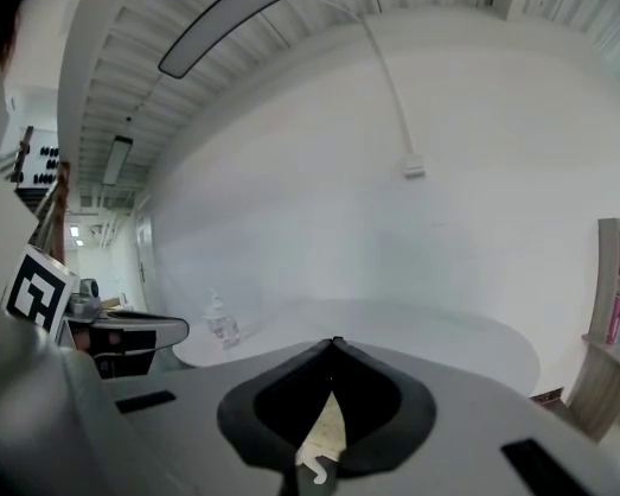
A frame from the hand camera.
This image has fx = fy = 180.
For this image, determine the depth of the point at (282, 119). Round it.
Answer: Approx. 39 in.
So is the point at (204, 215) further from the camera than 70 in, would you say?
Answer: No.
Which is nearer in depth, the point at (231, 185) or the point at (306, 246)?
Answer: The point at (306, 246).
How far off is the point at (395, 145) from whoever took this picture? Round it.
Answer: Approx. 27 in.
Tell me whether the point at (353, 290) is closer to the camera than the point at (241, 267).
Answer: Yes.
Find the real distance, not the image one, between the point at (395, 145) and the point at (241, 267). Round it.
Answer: Approx. 46 in.
